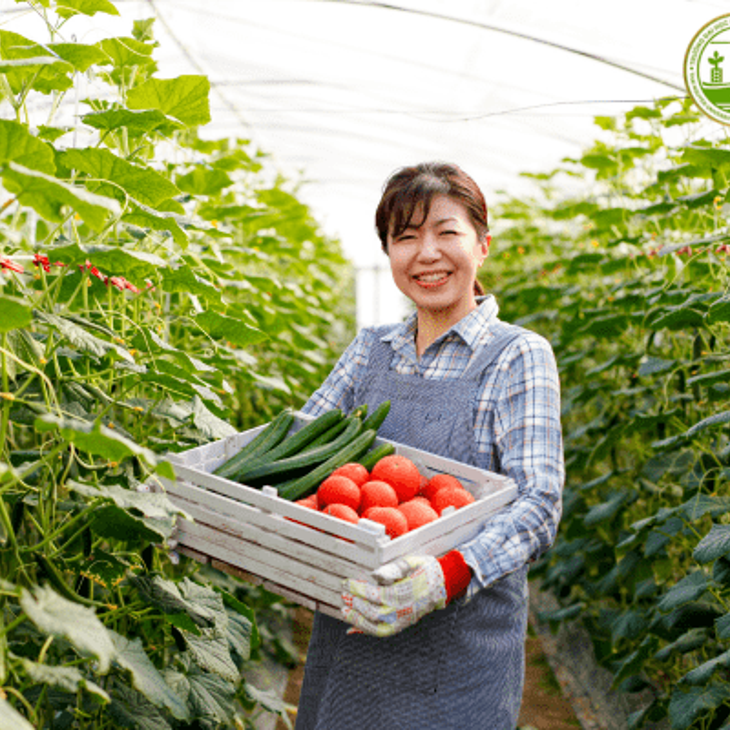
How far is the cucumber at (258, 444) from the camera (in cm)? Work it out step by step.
Edges: (221, 476), (293, 414)
Actual size ≈ 22.1 cm
Size in pixels = sqrt((293 - 221)^2 + (476 - 414)^2) = 95 px
Focal length ≈ 870 px
Depth = focal length * actual size / size in pixels = 870 * 22.1 / 95 = 202.4 cm
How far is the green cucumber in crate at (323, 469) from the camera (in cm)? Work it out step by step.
Edges: (278, 495), (376, 433)
Actual size ≈ 25.0 cm
Size in pixels = sqrt((376 - 278)^2 + (495 - 433)^2) = 116 px
Depth = focal length * actual size / size in pixels = 870 * 25.0 / 116 = 187.5 cm
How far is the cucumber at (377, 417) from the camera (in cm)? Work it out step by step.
Edges: (387, 399), (369, 429)
Actual size ≈ 8.4 cm
Size in pixels = sqrt((387 - 369)^2 + (429 - 399)^2) = 35 px
Depth = focal length * actual size / size in pixels = 870 * 8.4 / 35 = 208.8 cm
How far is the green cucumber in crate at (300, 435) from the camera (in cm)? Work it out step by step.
Edges: (268, 461), (341, 410)
Actual size ≈ 20.9 cm
Size in pixels = sqrt((341 - 268)^2 + (461 - 410)^2) = 89 px
Depth = focal length * actual size / size in pixels = 870 * 20.9 / 89 = 204.3 cm
